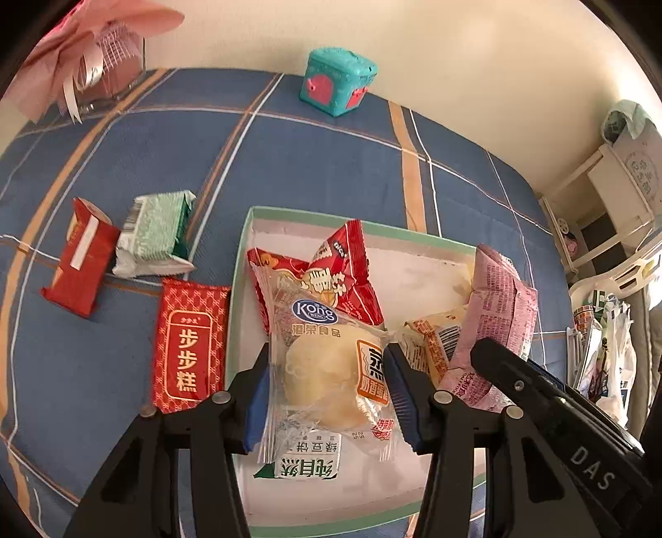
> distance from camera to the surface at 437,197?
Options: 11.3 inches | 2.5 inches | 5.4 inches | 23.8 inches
11.3 inches
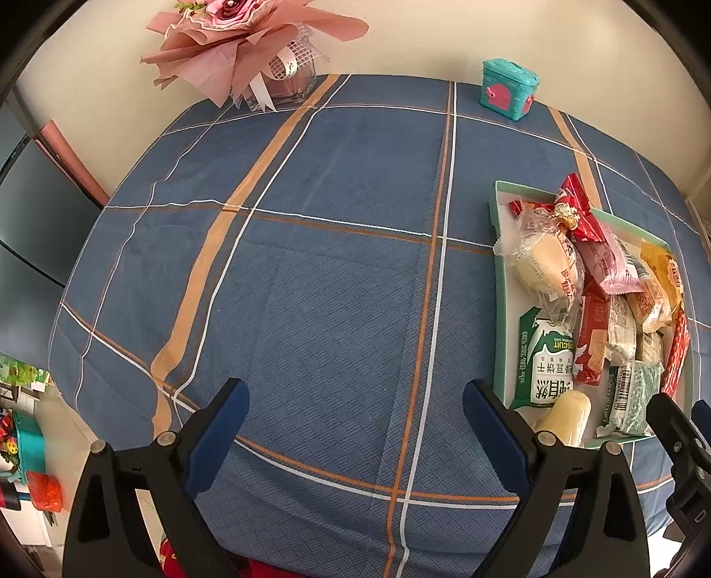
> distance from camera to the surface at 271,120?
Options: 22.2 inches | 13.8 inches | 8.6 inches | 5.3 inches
13.8 inches
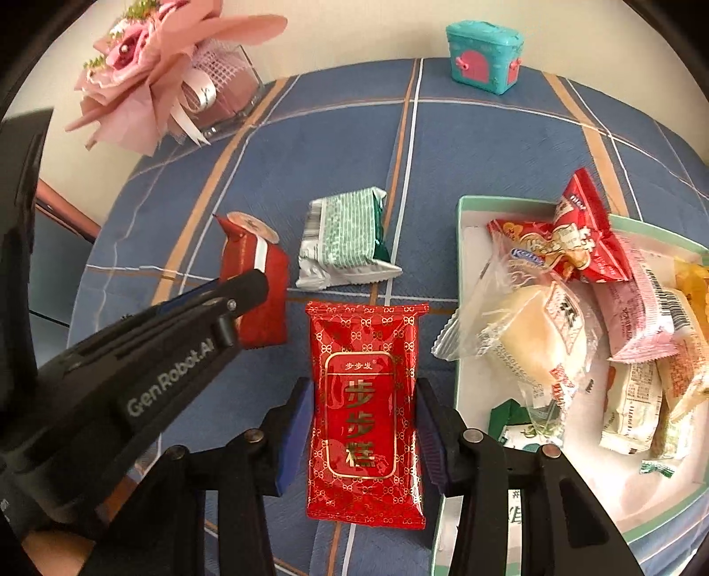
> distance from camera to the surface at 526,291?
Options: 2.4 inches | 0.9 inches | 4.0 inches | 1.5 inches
4.0 inches
